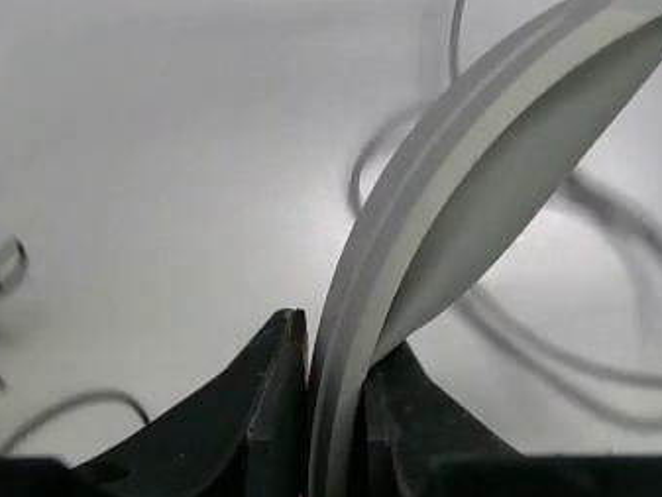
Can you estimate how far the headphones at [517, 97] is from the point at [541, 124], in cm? Approx. 0.9 centimetres.
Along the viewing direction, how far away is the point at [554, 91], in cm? Approx. 12.0 centimetres.
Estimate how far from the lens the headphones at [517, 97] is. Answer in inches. Approx. 4.6 inches.
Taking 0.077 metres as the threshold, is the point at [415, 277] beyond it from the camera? Yes.
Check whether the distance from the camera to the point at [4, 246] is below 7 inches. No.
